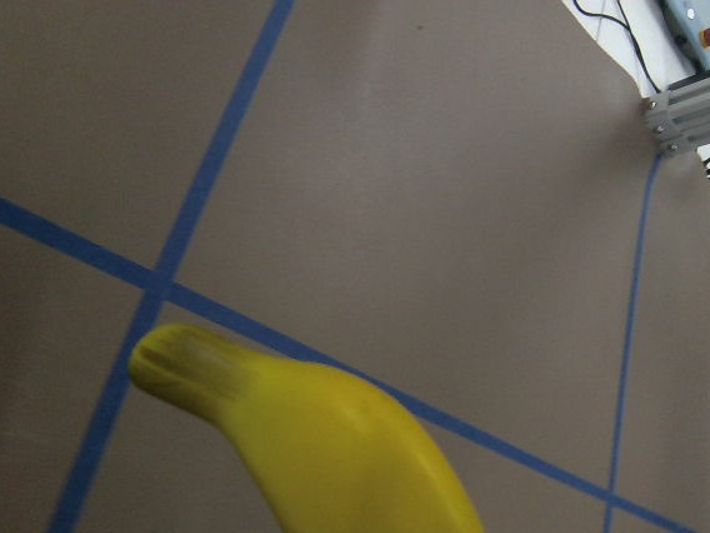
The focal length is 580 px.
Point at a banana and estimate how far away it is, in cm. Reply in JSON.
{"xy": [375, 513], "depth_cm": 11.1}
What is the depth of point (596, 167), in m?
0.529
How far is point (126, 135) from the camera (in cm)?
27.4
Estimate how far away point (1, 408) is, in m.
0.233
